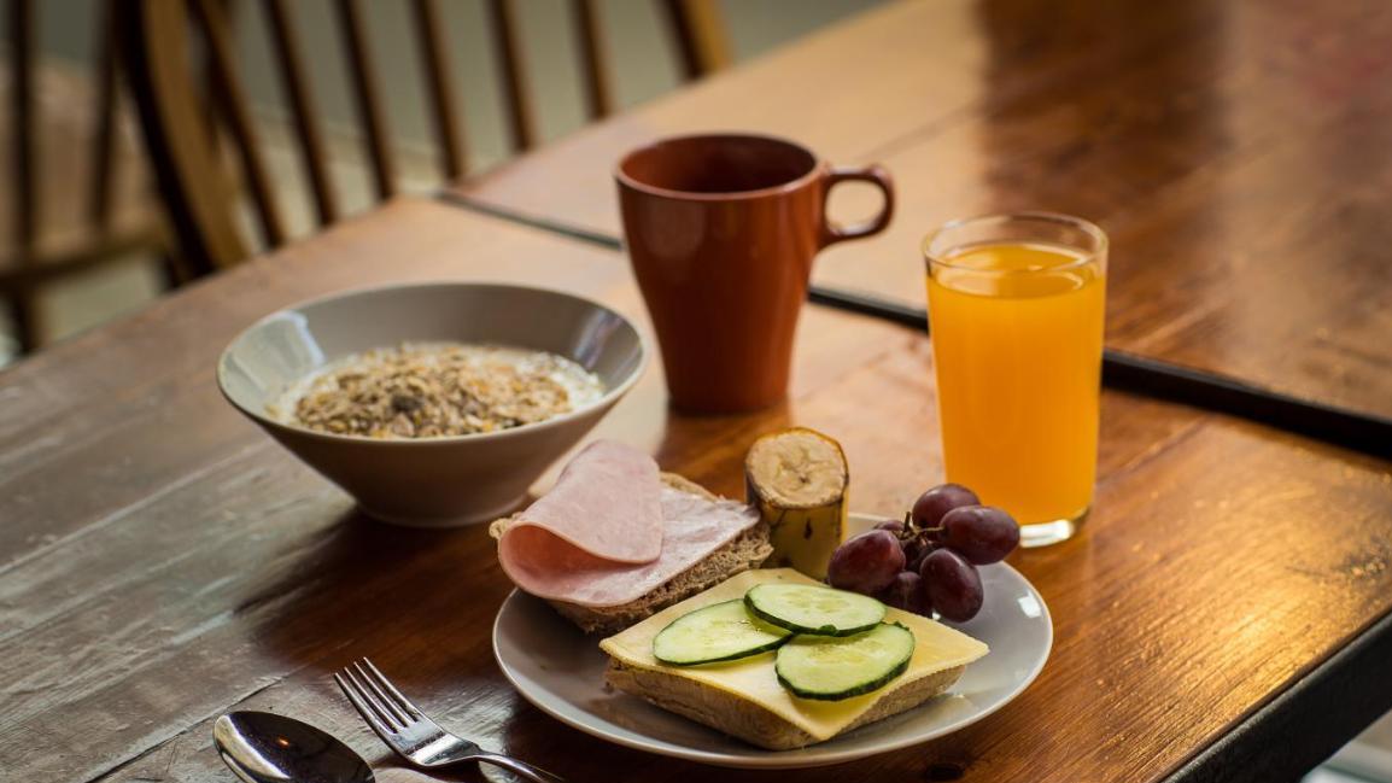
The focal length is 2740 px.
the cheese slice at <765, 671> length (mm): 130
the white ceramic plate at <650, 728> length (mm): 182
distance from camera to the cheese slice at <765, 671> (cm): 92.8
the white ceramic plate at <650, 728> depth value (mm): 938
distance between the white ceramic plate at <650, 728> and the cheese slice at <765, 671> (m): 0.045
